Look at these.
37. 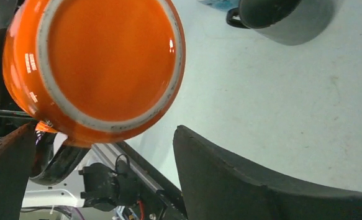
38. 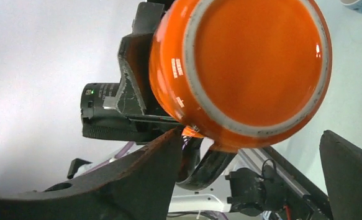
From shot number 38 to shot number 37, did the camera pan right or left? right
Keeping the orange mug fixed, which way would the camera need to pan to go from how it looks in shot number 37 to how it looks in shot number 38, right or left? left
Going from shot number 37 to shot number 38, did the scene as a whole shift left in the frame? no
